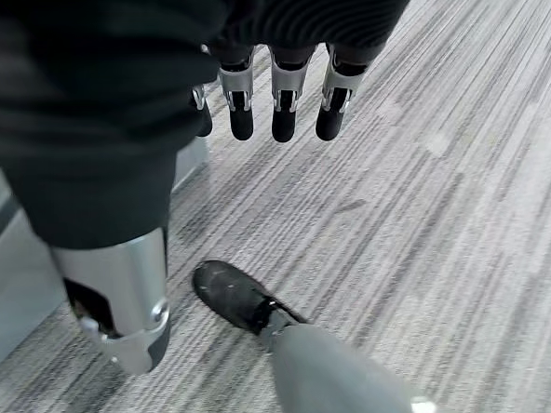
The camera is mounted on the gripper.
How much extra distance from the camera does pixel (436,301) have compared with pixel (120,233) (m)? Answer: 0.399
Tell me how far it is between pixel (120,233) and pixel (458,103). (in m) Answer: 0.713
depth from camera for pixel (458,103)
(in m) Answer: 0.613
